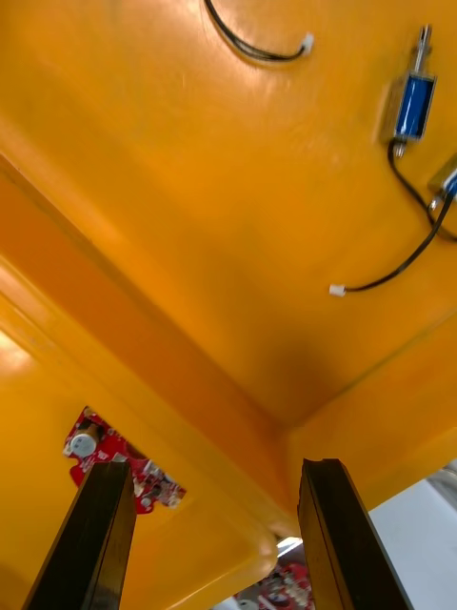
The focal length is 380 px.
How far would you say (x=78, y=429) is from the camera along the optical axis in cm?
24.5

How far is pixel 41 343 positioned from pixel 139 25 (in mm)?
163

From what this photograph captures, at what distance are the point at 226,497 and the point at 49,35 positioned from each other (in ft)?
0.831

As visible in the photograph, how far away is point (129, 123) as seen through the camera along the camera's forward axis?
0.654 feet

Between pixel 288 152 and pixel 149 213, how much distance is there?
0.084m

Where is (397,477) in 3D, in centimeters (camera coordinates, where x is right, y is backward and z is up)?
(8.8, -18.2, -9.0)

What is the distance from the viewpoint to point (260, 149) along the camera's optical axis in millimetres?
200

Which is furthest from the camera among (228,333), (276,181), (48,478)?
(48,478)

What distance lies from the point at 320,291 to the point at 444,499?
0.608ft

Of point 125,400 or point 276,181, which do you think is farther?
point 276,181

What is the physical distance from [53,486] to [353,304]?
10.03 inches

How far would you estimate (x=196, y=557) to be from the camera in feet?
0.772

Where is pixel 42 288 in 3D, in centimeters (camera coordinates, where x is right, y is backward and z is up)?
(-7.8, -16.5, 0.3)

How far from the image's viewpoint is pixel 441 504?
0.266 meters

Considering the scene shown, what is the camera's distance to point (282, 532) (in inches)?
7.78

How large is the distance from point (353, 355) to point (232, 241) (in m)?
0.105

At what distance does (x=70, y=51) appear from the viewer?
0.624ft

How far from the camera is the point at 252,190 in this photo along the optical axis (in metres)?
0.207

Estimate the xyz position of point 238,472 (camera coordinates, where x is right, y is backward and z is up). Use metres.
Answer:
(0.010, -0.187, -0.089)

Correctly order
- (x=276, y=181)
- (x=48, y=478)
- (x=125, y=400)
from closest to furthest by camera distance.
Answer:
(x=125, y=400) → (x=276, y=181) → (x=48, y=478)

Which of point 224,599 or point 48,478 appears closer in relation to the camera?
point 224,599

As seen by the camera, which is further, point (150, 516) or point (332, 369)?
point (150, 516)

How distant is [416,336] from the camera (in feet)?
0.750
